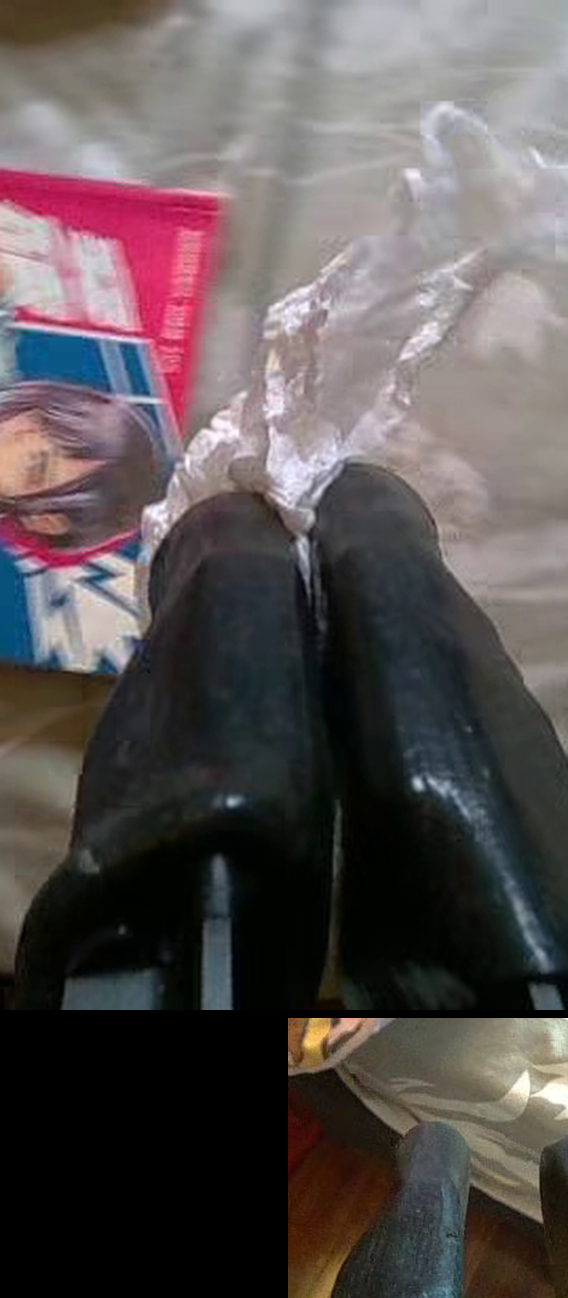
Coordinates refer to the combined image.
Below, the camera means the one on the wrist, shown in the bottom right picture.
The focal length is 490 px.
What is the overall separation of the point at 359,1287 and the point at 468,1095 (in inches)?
8.99

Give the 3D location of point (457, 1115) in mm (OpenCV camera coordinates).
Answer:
(19, -27, 309)

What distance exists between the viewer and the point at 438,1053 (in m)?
0.267

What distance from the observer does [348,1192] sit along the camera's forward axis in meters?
0.651

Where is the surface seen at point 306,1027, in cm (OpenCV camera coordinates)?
(-5.3, -5.8, 21.8)

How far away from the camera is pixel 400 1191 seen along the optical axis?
2.90 inches

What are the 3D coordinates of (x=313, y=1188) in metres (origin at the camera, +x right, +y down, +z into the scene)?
(-0.147, 0.040, 0.654)

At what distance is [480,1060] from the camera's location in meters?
0.260

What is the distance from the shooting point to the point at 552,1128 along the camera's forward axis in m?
0.267

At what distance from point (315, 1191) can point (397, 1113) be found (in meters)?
0.306

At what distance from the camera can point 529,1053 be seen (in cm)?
24.9

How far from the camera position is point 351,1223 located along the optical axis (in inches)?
25.51

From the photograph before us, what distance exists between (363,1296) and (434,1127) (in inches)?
1.85

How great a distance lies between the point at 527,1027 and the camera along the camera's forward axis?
244mm

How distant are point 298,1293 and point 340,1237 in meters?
0.085

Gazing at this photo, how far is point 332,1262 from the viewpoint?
64.2cm
